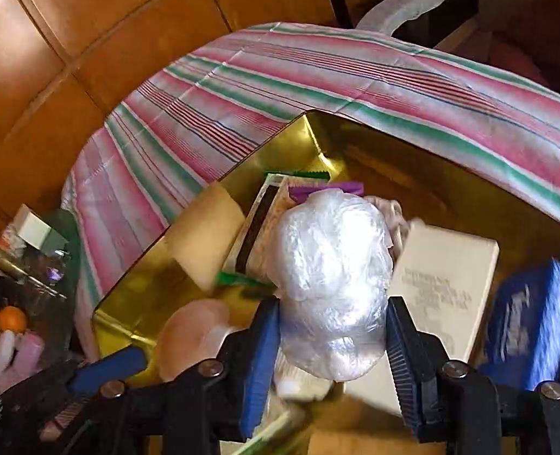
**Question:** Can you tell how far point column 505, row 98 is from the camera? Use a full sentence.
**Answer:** From the viewpoint of this photo, point column 505, row 98 is 25.5 centimeters away.

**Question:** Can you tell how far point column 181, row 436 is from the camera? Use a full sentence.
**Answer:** From the viewpoint of this photo, point column 181, row 436 is 5.5 centimeters away.

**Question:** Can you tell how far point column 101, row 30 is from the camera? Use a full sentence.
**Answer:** From the viewpoint of this photo, point column 101, row 30 is 60.1 centimeters away.

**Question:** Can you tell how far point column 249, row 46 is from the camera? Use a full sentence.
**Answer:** From the viewpoint of this photo, point column 249, row 46 is 56.1 centimeters away.

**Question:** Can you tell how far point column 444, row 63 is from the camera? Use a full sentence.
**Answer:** From the viewpoint of this photo, point column 444, row 63 is 31.7 centimeters away.

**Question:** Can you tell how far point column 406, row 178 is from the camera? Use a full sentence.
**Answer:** From the viewpoint of this photo, point column 406, row 178 is 24.3 centimeters away.

